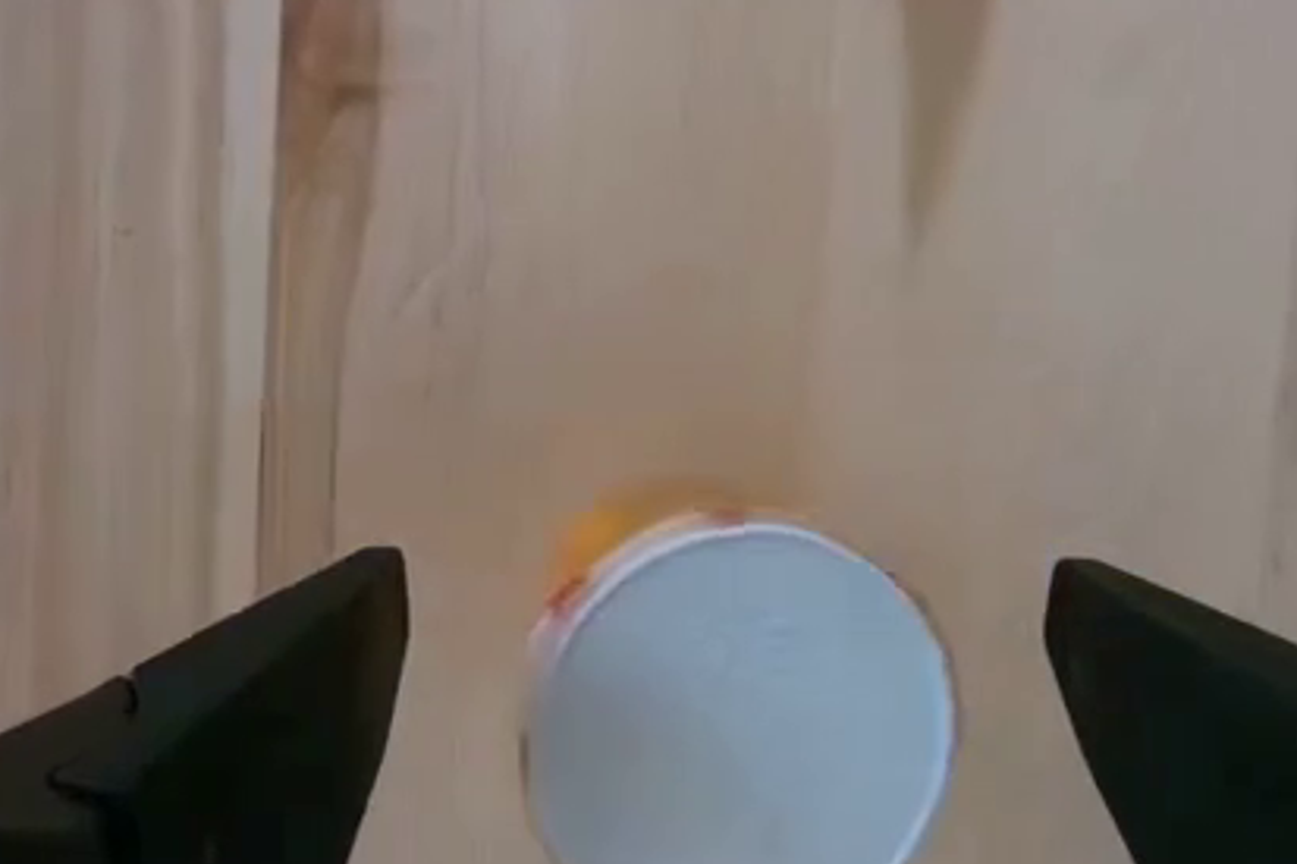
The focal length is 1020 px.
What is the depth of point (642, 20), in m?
0.17
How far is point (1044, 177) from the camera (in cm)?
17.9
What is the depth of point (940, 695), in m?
0.11
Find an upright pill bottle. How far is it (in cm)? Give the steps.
Location: (736, 730)
Edge pixels: (526, 711), (949, 747)
Size in the image = √((949 − 526)² + (747 − 711)²) = 425 px
Physical size ≈ 4.5 cm
Distance = focal length × physical size / size in the image = 1020 × 4.5 / 425 = 10.8 cm
